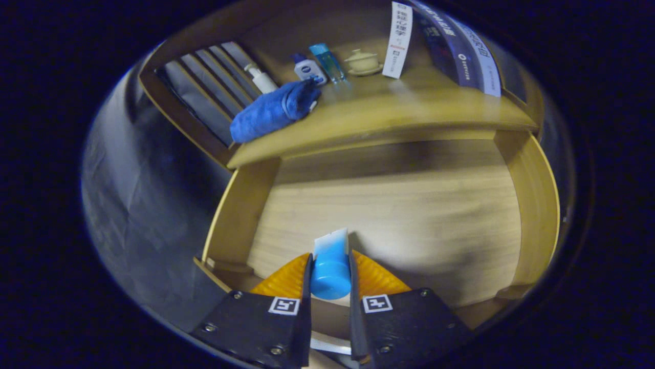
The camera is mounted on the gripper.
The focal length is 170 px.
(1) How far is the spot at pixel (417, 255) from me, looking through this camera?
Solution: 19.2 centimetres
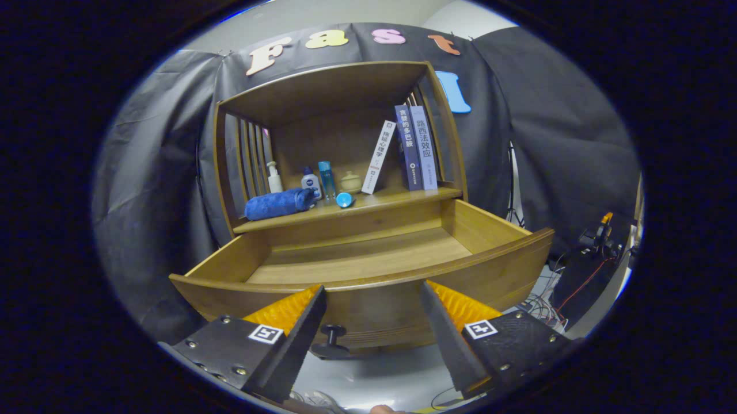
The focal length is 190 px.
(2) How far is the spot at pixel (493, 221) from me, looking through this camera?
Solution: 25.9 centimetres
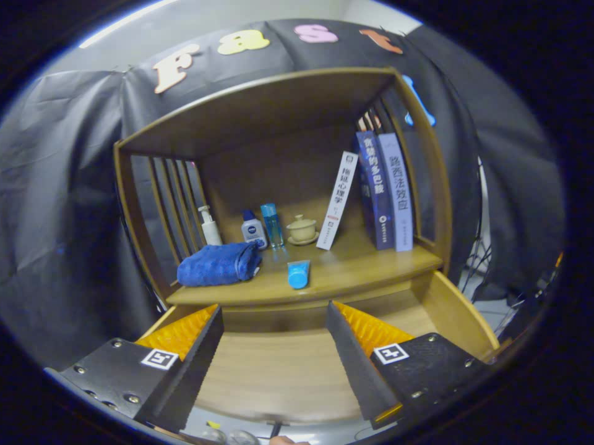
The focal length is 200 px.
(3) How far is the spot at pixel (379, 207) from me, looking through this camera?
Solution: 37.2 centimetres
